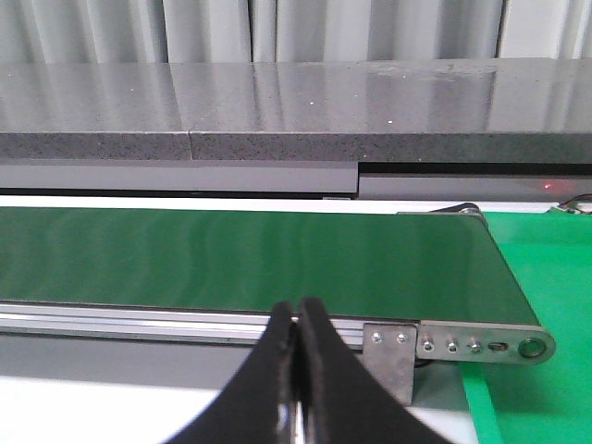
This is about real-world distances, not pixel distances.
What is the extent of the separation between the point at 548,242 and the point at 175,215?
39.0cm

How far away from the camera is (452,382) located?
335 millimetres

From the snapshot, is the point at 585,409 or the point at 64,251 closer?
the point at 585,409

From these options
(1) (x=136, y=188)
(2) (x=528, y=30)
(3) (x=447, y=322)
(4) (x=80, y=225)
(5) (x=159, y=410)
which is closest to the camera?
(3) (x=447, y=322)

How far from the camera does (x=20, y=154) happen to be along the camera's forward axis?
63.0 cm

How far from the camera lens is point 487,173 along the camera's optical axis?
597mm

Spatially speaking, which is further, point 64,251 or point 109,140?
point 109,140

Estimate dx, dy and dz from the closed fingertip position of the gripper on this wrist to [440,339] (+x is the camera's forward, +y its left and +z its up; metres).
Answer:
(0.171, -0.090, -0.048)

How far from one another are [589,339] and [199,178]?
479 millimetres

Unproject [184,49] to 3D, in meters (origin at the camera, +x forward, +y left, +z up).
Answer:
(1.172, 0.277, 0.414)

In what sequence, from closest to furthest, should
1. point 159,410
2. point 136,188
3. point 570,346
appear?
1. point 159,410
2. point 570,346
3. point 136,188

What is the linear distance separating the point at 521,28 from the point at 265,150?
805 millimetres

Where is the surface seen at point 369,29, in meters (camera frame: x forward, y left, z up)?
(1.094, -0.183, 0.435)

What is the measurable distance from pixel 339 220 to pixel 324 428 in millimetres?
355

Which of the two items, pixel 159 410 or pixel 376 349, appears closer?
pixel 376 349

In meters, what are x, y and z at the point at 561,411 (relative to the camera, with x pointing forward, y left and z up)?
(0.307, -0.179, -0.134)

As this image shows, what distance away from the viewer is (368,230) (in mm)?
398

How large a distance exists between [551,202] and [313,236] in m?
0.377

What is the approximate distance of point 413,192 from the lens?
615 mm

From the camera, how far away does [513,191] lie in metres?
0.598

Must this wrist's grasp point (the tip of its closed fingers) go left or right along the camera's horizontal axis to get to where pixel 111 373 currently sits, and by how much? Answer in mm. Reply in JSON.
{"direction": "left", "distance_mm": 143}

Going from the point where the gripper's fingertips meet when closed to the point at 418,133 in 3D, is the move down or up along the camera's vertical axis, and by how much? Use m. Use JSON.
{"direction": "up", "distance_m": 0.128}

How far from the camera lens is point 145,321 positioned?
1.030 ft

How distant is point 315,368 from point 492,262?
306 millimetres

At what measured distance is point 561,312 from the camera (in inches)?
15.61

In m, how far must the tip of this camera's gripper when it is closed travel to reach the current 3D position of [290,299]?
0.201

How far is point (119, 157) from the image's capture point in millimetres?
617
